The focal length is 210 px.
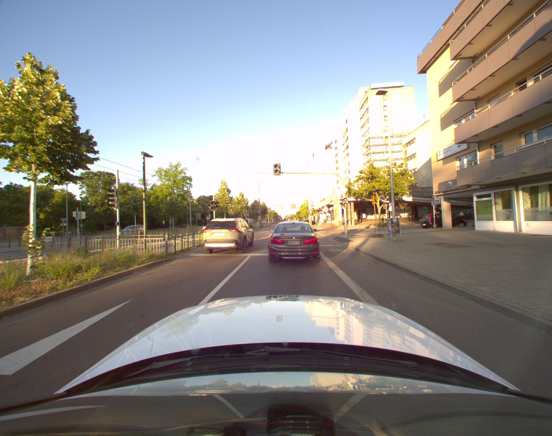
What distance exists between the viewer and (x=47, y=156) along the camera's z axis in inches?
221

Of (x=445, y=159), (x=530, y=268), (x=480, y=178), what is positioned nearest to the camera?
(x=530, y=268)

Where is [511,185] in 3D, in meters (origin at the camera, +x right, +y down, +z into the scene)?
(13.25, -1.79, 11.79)

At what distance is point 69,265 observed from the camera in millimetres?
5589

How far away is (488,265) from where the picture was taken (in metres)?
5.34

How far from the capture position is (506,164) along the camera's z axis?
34.2ft

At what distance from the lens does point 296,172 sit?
54.1 ft

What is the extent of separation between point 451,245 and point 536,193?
751cm

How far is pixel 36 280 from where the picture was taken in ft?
16.7

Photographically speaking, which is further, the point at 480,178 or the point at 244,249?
the point at 480,178

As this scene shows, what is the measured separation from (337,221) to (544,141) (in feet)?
107

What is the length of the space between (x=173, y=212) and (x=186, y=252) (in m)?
29.3

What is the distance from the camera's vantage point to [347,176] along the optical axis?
79.5 m

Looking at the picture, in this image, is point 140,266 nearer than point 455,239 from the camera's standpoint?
Yes

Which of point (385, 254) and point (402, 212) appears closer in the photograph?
point (385, 254)

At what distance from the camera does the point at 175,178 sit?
6415 centimetres

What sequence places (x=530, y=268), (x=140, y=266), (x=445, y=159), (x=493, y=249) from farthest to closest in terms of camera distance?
(x=445, y=159), (x=493, y=249), (x=140, y=266), (x=530, y=268)

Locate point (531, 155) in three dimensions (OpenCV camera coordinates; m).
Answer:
(11.33, -2.72, 9.28)

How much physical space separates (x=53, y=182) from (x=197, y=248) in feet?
20.1

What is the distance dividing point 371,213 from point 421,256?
44330mm

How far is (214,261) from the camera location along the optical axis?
25.9 ft

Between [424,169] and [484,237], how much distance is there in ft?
140

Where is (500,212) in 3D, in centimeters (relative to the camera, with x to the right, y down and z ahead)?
(1344, -23, 1259)
